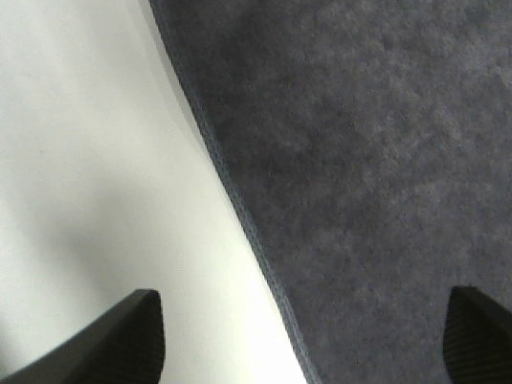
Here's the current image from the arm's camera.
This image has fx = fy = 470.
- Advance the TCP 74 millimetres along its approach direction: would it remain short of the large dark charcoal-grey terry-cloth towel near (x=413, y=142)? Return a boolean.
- true
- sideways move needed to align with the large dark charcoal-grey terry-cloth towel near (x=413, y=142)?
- 57 millimetres to the right
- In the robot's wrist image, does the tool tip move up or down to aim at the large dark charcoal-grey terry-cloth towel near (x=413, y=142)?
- up
